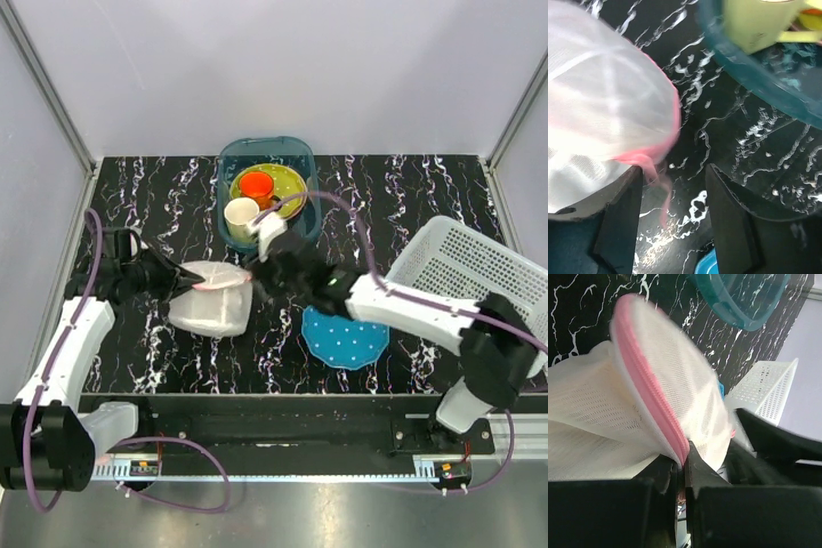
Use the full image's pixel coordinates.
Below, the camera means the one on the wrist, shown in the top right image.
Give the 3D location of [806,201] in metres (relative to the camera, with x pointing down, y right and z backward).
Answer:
(0.081, 0.153, -0.285)

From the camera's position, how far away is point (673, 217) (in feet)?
0.933

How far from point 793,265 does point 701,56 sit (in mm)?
301

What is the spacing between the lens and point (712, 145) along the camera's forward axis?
0.296 metres

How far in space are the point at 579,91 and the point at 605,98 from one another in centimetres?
1.6

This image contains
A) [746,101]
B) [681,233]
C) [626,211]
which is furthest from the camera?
[746,101]

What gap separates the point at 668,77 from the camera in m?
0.309

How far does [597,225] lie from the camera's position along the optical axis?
0.062 metres

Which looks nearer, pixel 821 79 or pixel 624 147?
pixel 624 147

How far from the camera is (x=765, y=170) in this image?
291mm

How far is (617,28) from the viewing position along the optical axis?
0.320m

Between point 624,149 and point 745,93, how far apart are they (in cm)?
21.1

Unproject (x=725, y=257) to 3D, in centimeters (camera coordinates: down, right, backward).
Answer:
(5.0, 1.7, -9.2)

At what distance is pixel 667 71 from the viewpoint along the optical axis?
0.310m

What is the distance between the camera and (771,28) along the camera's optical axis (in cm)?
23.6

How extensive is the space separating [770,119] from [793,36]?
0.101 metres

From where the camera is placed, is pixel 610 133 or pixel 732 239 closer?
pixel 732 239
